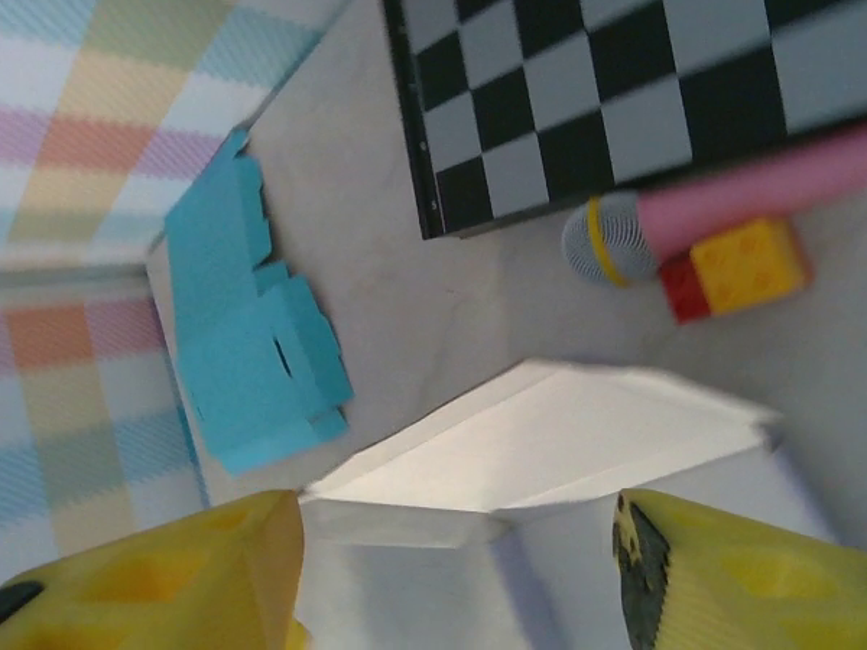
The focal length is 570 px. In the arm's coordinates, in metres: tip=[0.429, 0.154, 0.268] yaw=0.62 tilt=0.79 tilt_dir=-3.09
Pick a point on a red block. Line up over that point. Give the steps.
Red block: at (689, 304)
Where the gripper would land: (782, 344)
Offset right in the picture ≈ -0.039 m
Offset up in the picture ≈ 0.021 m
Picture right, in the arm's axes = (cos(yaw), sin(yaw)) = (cos(0.62), sin(0.62)) = (0.814, 0.581)
Picture up, in the arm's axes = (-sin(yaw), cos(yaw)) = (-0.581, 0.814)
Move = offset right · picture right + offset up · picture up = -0.039 · (0.814, 0.581) + 0.021 · (-0.581, 0.814) = (-0.044, -0.006) m
Goal = tip + move = (0.429, 0.154) + (-0.044, -0.006) = (0.385, 0.148) m
Length of the move = √((-0.044)² + (-0.006)²) = 0.044 m
Lined up before moving (within 0.02 m)? 0.044 ≥ 0.02, so no
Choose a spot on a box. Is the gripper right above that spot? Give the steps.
Box: at (461, 530)
Where the gripper would land: (782, 344)
Offset right in the picture ≈ -0.201 m
Offset up in the picture ≈ -0.151 m
Picture right, in the arm's axes = (cos(yaw), sin(yaw)) = (cos(0.62), sin(0.62)) = (0.814, 0.581)
Picture up, in the arm's axes = (-sin(yaw), cos(yaw)) = (-0.581, 0.814)
Move = offset right · picture right + offset up · picture up = -0.201 · (0.814, 0.581) + (-0.151) · (-0.581, 0.814) = (-0.076, -0.240) m
Goal = tip + move = (0.429, 0.154) + (-0.076, -0.240) = (0.353, -0.086) m
Length of the move = √((-0.076)² + (-0.240)²) = 0.252 m
Lined up (within 0.02 m)? 0.252 ≥ 0.02, so no
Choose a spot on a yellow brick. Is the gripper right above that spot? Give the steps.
Yellow brick: at (750, 266)
Where the gripper would land: (782, 344)
Offset right in the picture ≈ -0.002 m
Offset up in the picture ≈ 0.039 m
Picture right, in the arm's axes = (cos(yaw), sin(yaw)) = (cos(0.62), sin(0.62)) = (0.814, 0.581)
Picture up, in the arm's axes = (-sin(yaw), cos(yaw)) = (-0.581, 0.814)
Move = offset right · picture right + offset up · picture up = -0.002 · (0.814, 0.581) + 0.039 · (-0.581, 0.814) = (-0.024, 0.031) m
Goal = tip + move = (0.429, 0.154) + (-0.024, 0.031) = (0.405, 0.185) m
Length of the move = √((-0.024)² + 0.031²) = 0.039 m
Lined up (within 0.02 m)? 0.039 ≥ 0.02, so no
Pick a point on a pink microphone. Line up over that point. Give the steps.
Pink microphone: at (637, 230)
Where the gripper would land: (782, 344)
Offset right in the picture ≈ -0.056 m
Offset up in the picture ≈ 0.059 m
Picture right, in the arm's axes = (cos(yaw), sin(yaw)) = (cos(0.62), sin(0.62)) = (0.814, 0.581)
Picture up, in the arm's axes = (-sin(yaw), cos(yaw)) = (-0.581, 0.814)
Move = offset right · picture right + offset up · picture up = -0.056 · (0.814, 0.581) + 0.059 · (-0.581, 0.814) = (-0.080, 0.015) m
Goal = tip + move = (0.429, 0.154) + (-0.080, 0.015) = (0.349, 0.169) m
Length of the move = √((-0.080)² + 0.015²) = 0.081 m
Lined up before moving (within 0.02 m)? 0.081 ≥ 0.02, so no
